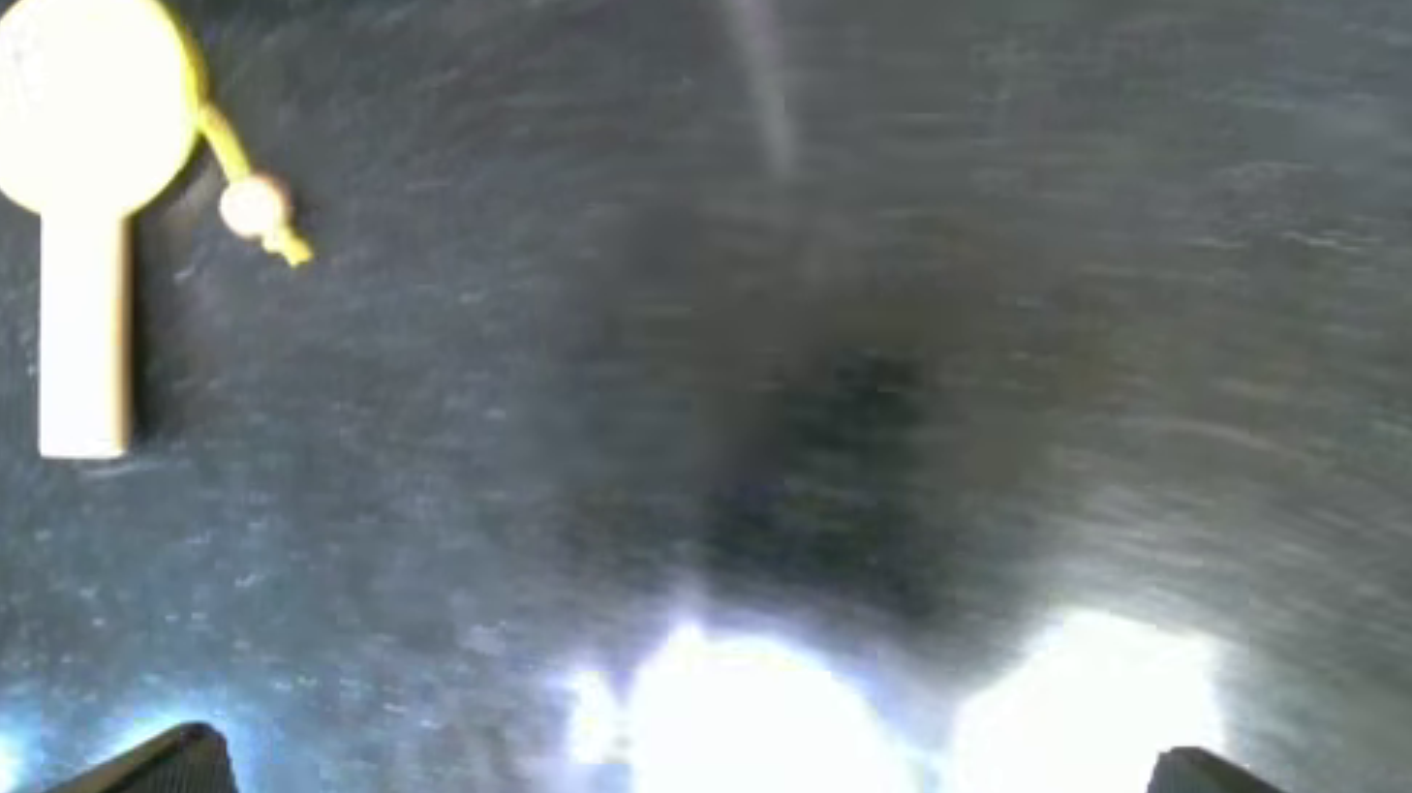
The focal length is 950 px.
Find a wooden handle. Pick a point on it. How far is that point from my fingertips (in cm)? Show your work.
Where the fingertips would meet: pixel (689, 751), depth ≈ 9.9 cm
Wooden handle: pixel (82, 236), depth ≈ 19.3 cm
Ahead = object depth - fingertip depth = 19.3 - 9.9 = 9.4 cm
Right of the fingertips ≈ -12.4 cm
Down from the fingertips ≈ -7.6 cm
Straight-line distance = √(ahead² + right² + down²) = √(9.4² + (-12.4)² + (-7.6)²) = 17.3 cm
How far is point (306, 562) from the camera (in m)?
0.20
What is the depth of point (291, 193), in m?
0.20
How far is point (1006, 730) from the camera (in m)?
0.18
